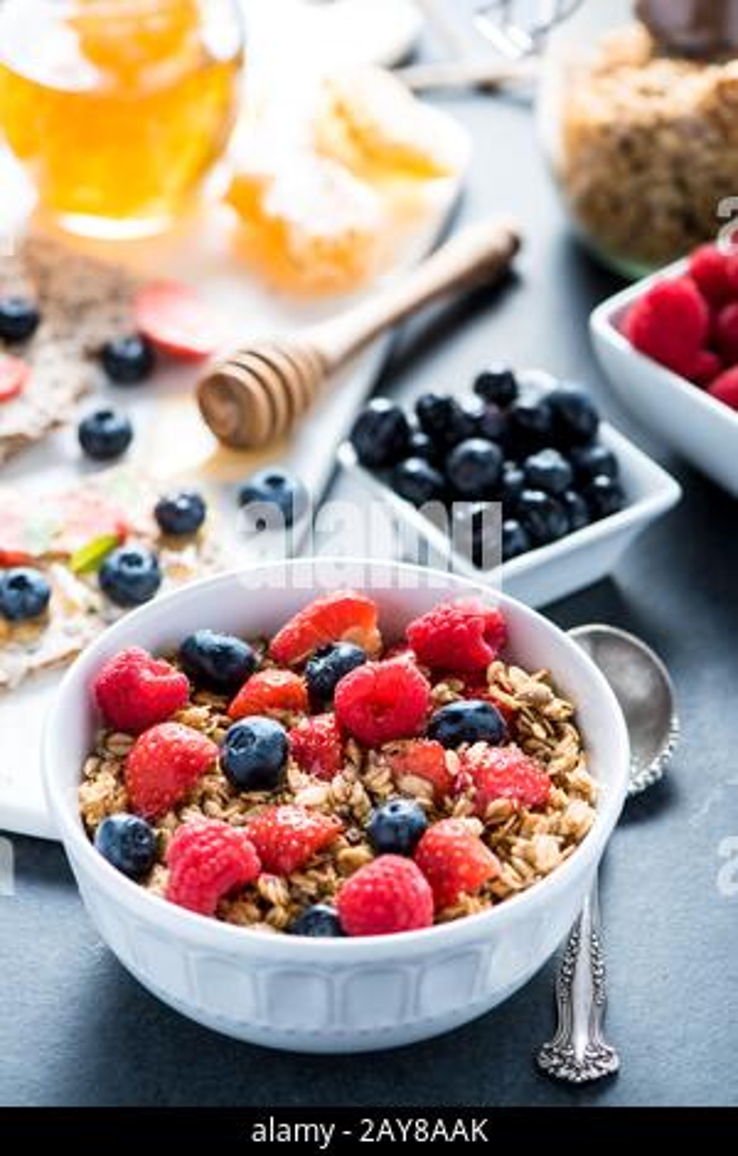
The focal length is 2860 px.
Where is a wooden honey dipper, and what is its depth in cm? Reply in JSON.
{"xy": [325, 348], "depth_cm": 87.1}
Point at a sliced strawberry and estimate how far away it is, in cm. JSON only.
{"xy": [328, 628], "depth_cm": 72.1}
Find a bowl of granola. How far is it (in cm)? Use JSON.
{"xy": [335, 800], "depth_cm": 68.0}
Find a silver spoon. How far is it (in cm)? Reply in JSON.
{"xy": [586, 935], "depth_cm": 69.8}
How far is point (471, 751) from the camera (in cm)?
68.6
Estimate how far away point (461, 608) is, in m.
0.715
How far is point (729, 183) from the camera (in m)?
0.897
